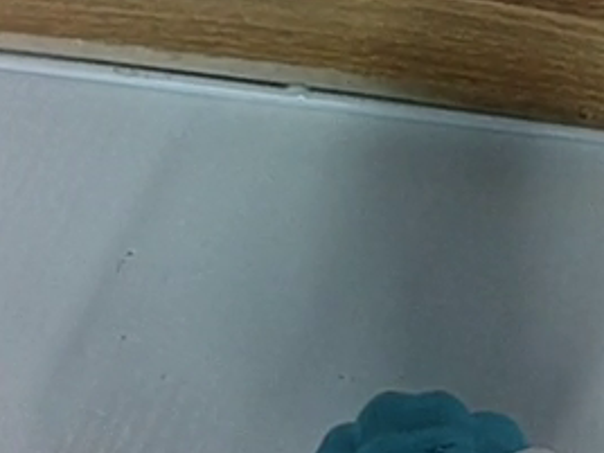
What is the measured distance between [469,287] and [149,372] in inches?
2.44

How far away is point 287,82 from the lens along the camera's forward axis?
5.90 inches

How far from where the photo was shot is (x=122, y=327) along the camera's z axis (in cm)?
14.7

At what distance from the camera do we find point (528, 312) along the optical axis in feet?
0.450

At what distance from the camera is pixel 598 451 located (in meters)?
0.128

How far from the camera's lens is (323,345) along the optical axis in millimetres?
141

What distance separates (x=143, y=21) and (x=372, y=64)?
4.8 centimetres

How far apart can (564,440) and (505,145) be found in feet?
0.189

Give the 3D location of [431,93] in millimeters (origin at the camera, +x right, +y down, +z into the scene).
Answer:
(24, -25, 142)

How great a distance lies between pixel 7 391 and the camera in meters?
0.147

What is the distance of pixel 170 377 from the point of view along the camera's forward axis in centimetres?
14.3

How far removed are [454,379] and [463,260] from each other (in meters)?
0.022

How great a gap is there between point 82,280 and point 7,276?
0.017 meters

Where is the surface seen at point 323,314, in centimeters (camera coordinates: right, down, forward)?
(0.4, 1.6, 14.2)

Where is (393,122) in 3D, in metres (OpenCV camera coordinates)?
(0.018, -0.020, 0.151)

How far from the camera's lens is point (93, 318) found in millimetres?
148

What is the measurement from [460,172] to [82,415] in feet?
0.285

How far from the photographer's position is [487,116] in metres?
0.146
